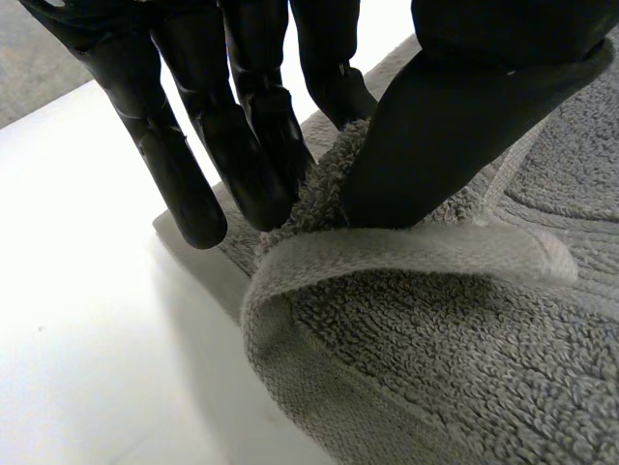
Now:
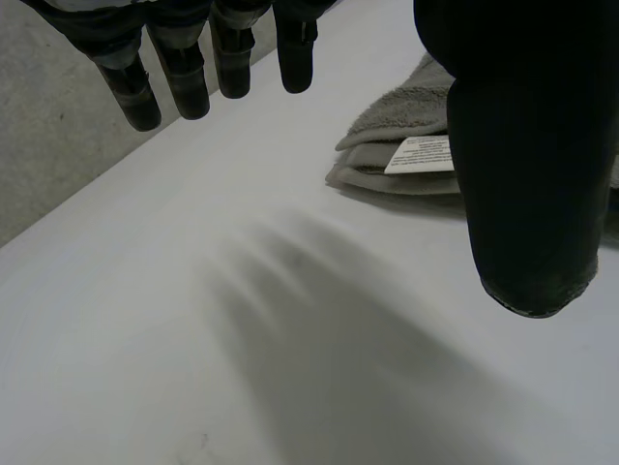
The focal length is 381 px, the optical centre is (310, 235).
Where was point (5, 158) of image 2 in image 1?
out of view
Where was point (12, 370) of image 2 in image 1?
out of view
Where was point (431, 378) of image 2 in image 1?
out of view
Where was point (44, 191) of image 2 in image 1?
[18, 90]
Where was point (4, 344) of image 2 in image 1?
out of view
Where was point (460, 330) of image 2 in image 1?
out of view
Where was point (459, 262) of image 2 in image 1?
out of view
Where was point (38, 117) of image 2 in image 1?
out of view
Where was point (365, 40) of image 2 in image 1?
out of view
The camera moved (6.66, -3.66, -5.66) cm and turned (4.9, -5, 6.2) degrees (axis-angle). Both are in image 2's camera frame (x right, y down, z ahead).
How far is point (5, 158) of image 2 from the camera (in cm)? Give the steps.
Same point in image 1: out of view, so can't triangulate
Estimated depth ~ 55.4 cm
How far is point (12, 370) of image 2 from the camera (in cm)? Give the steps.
Same point in image 1: out of view, so can't triangulate
Estimated depth ~ 30.5 cm
